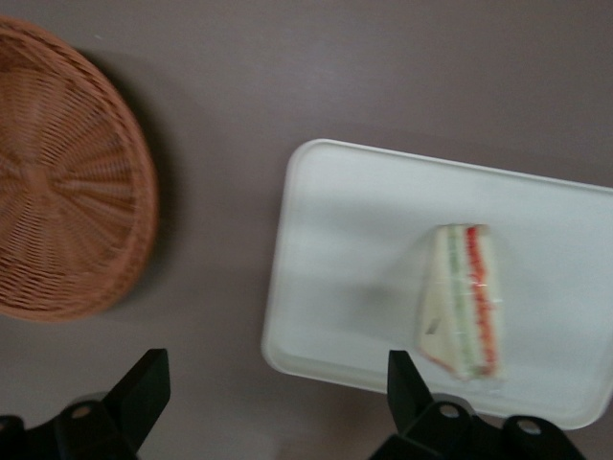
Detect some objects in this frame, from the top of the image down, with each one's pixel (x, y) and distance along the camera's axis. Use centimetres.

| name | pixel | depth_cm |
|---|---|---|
| brown wicker basket | [79, 189] | 39.3 |
| white plastic tray | [351, 258] | 39.3 |
| wrapped sandwich | [460, 330] | 32.6 |

